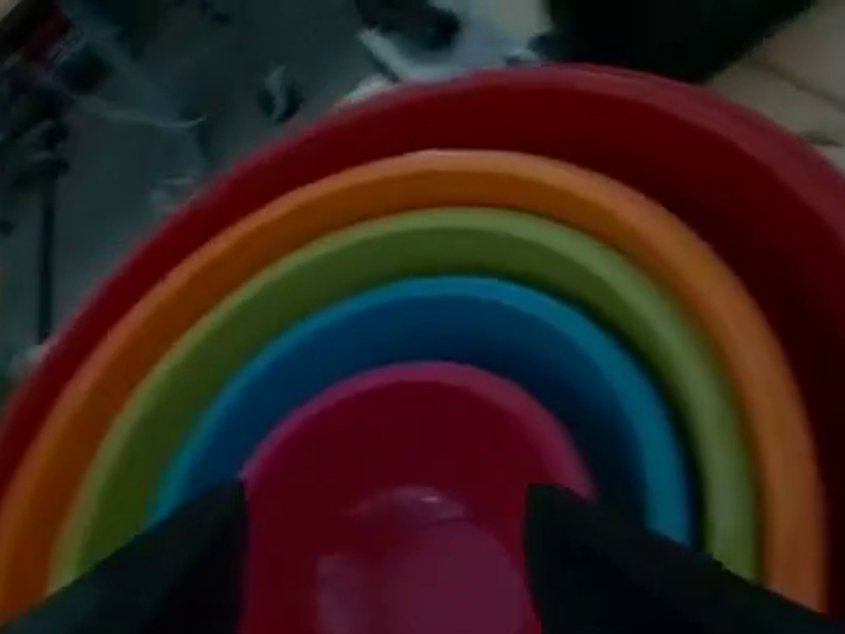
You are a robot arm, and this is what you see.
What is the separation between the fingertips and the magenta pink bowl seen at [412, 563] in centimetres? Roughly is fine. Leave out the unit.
8
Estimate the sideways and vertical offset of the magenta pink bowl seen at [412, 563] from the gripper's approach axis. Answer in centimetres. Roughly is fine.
right by 1; down by 5
